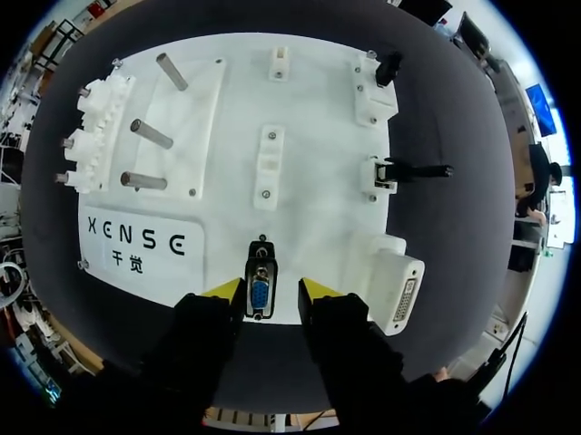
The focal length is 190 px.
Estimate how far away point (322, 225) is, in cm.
13.4
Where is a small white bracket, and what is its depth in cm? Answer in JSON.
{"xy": [269, 163], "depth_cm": 12.2}
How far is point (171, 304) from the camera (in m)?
0.130
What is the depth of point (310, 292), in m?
0.090
